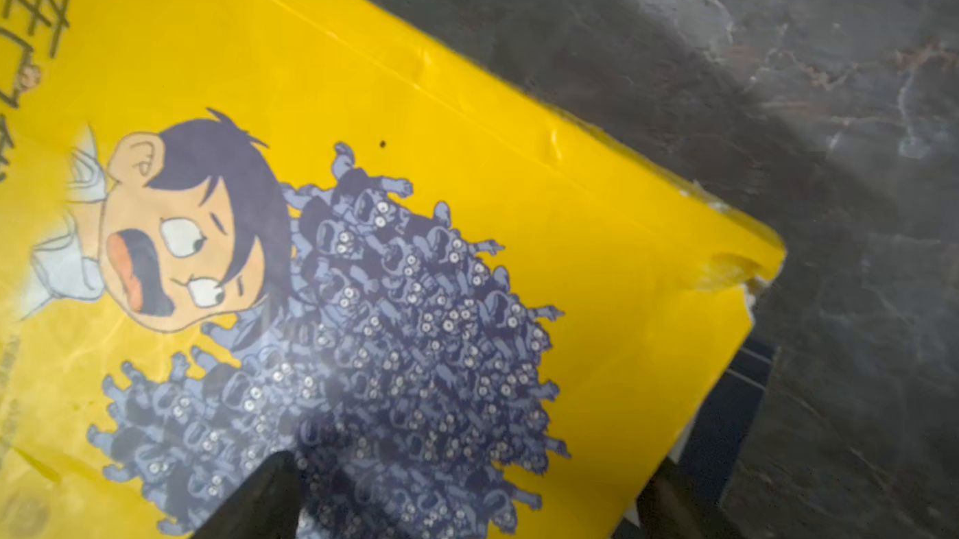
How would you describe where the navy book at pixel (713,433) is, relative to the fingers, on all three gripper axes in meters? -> right by 0.055m; up by 0.001m; forward by 0.012m
